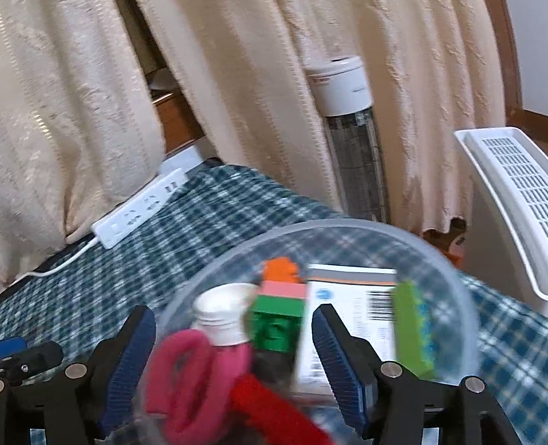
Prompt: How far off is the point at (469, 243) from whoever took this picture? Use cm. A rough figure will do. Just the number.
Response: 76

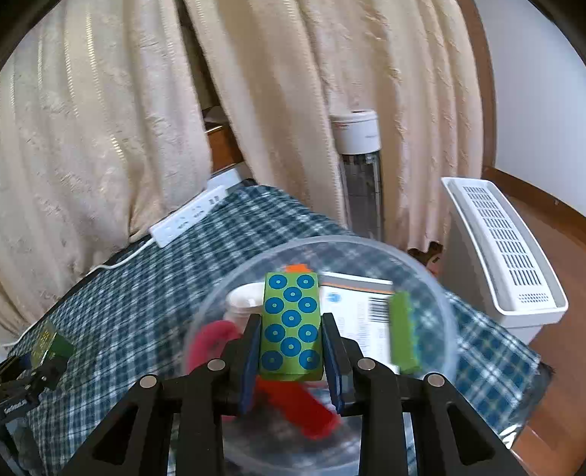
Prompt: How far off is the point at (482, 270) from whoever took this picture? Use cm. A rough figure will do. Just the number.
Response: 34

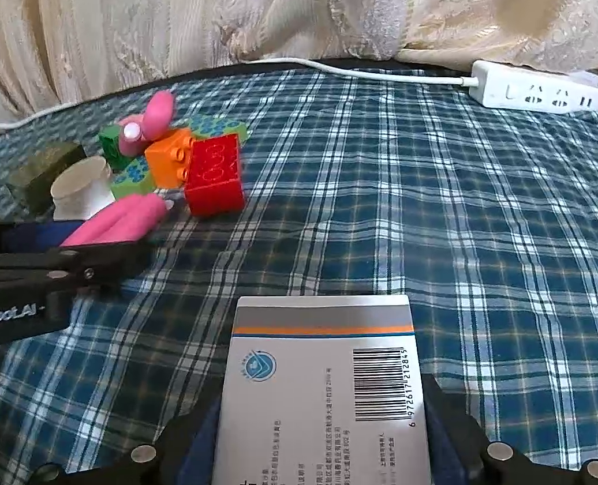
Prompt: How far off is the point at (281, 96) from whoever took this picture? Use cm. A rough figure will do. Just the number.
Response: 34

